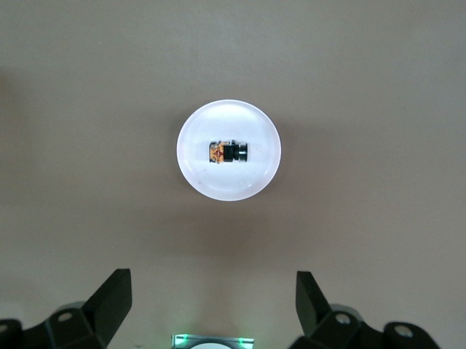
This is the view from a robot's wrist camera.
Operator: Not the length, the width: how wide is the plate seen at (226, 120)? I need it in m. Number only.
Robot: 0.183
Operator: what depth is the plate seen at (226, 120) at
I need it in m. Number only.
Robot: 0.489
